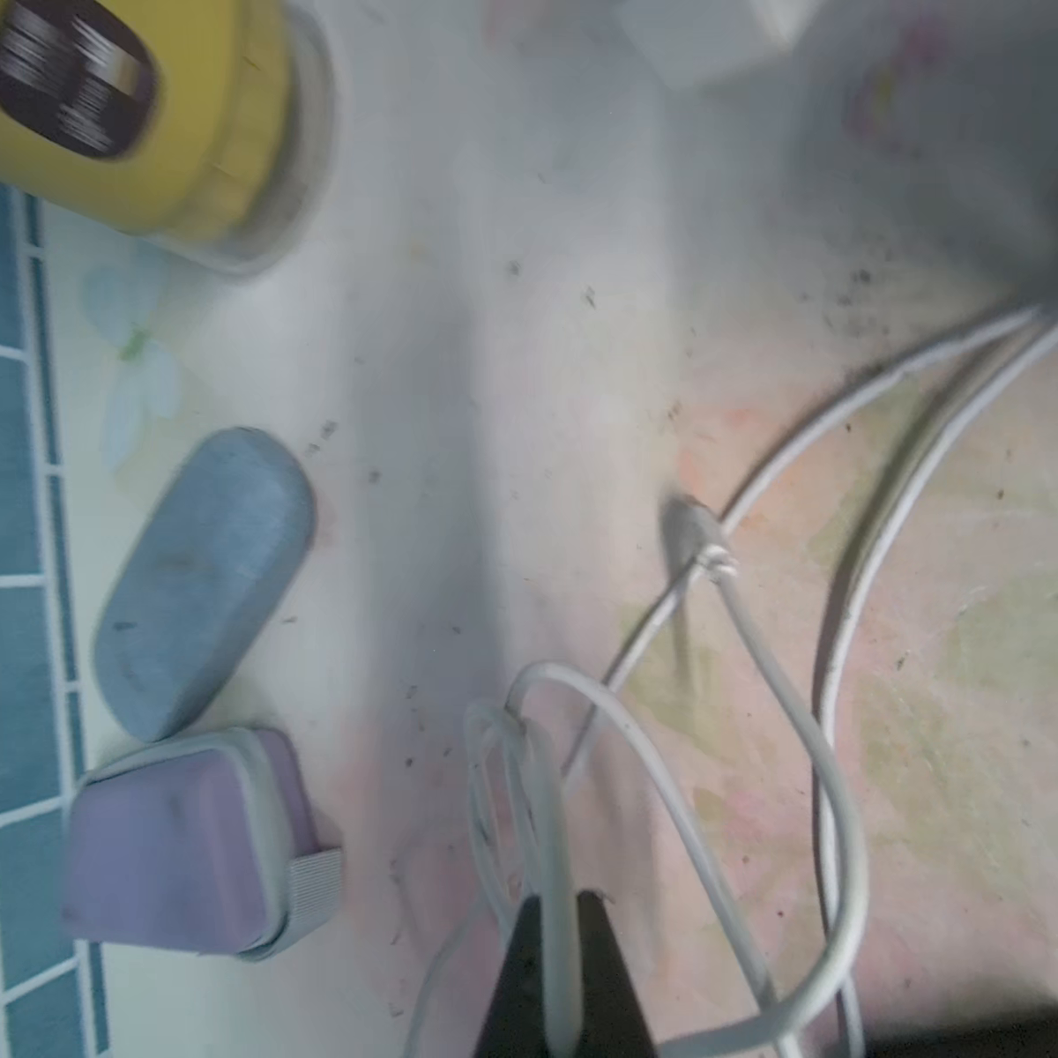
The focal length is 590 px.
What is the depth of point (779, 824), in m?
0.167
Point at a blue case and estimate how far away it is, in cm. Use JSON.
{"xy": [224, 541], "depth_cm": 23.0}
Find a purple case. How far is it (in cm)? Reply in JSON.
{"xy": [201, 868], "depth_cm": 21.9}
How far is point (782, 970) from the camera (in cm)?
16.8
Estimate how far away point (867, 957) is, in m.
0.158
